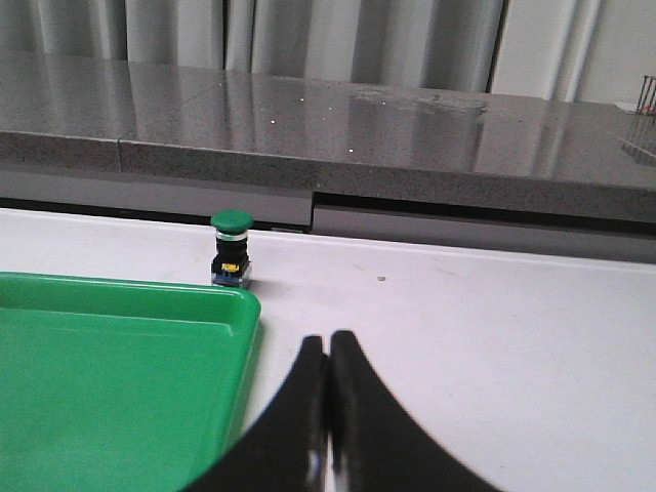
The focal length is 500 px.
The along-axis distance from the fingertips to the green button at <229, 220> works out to 34.3 cm.
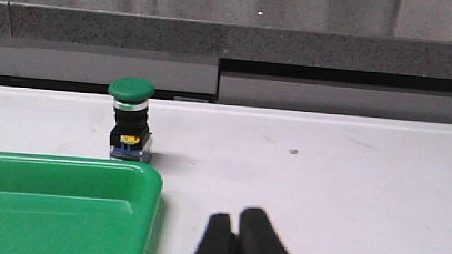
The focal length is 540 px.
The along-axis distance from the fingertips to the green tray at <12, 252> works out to 23.0 cm.
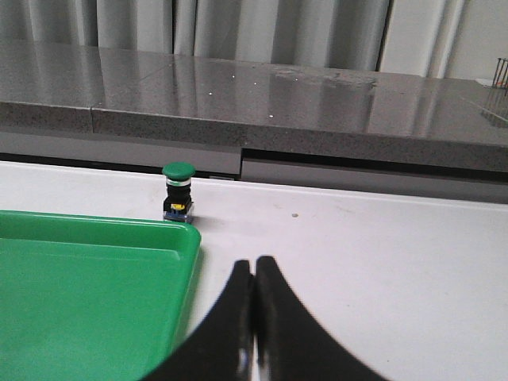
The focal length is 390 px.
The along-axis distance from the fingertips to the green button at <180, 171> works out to 34.3 cm.
